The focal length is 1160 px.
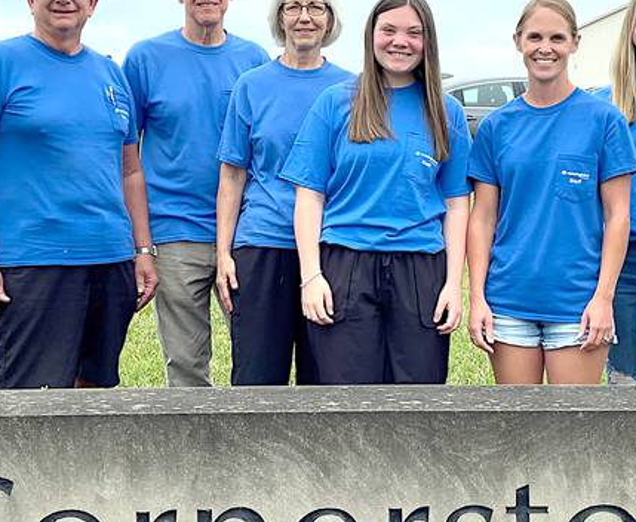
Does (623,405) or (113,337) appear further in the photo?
(113,337)

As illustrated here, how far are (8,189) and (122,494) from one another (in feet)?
4.49

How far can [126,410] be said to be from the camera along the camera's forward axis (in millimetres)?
3103

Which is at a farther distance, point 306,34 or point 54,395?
point 306,34

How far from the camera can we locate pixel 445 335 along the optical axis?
3.86 metres

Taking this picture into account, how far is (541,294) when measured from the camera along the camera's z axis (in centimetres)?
375

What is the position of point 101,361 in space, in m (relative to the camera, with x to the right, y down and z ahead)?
(-0.77, 0.36, 4.22)

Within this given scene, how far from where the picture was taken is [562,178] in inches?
147

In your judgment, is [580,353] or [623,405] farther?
[580,353]

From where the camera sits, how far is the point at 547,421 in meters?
2.96

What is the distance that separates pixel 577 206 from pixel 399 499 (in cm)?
126

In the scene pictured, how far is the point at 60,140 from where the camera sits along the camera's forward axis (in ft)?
13.1

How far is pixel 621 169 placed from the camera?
3716 mm

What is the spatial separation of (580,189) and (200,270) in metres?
1.54

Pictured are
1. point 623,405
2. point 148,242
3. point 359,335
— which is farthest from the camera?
point 148,242

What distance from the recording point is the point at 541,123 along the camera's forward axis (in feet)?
12.5

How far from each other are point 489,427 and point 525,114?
129 cm

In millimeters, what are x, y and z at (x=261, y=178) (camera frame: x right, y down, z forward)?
(-195, -288, 4106)

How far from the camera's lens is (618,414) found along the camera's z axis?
2945mm

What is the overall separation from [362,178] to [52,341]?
1.20m

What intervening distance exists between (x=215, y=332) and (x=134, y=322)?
2.47 feet

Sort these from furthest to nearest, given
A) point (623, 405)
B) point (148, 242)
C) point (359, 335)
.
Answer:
point (148, 242), point (359, 335), point (623, 405)

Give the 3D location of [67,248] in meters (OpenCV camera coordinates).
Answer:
(-0.84, -0.04, 3.99)
